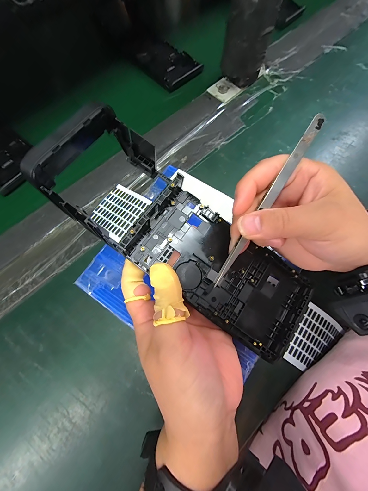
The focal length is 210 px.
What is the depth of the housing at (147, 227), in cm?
16.3
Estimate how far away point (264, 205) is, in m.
0.14
